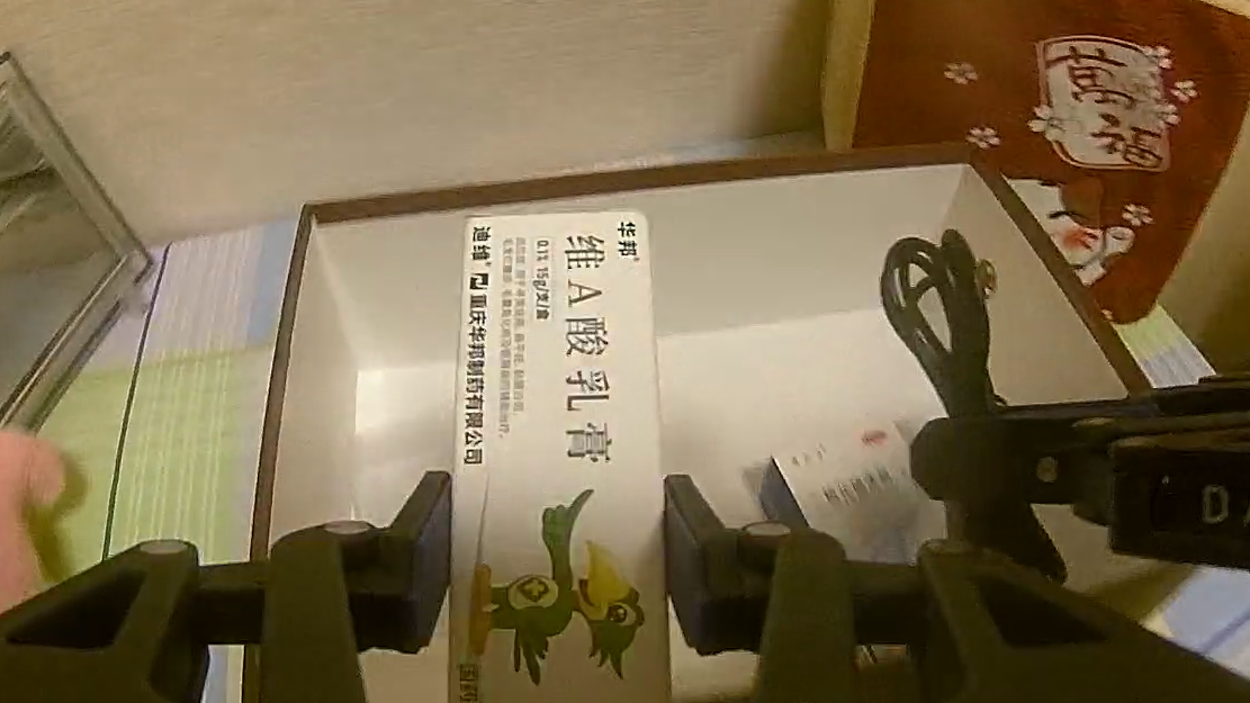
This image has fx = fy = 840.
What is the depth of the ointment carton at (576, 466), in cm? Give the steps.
Real span ≈ 3.5 cm
Edges: (453, 470), (660, 464)
Span in pixels = √((660 - 453)² + (470 - 464)²) = 207 px
Depth = focal length · real span / span in pixels = 840 · 3.5 / 207 = 14.2 cm
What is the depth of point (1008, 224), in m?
0.373
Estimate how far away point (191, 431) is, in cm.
42.5
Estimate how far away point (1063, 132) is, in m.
0.386
